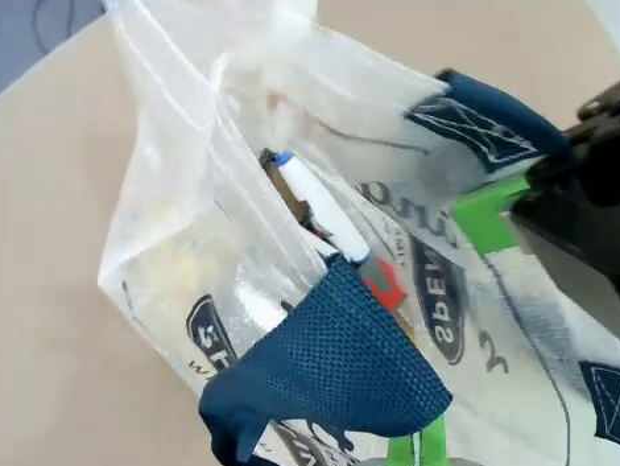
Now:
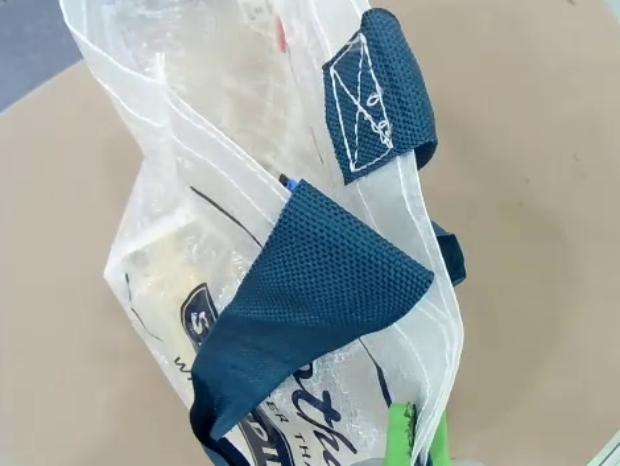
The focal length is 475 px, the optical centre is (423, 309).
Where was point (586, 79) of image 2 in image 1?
[536, 26]
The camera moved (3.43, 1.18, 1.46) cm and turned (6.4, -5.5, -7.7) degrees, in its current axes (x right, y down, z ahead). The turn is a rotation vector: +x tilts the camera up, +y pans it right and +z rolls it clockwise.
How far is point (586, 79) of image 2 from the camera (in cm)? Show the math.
In image 1: (536, 26)
Lens distortion: too large to triangulate
Depth ≈ 52.5 cm
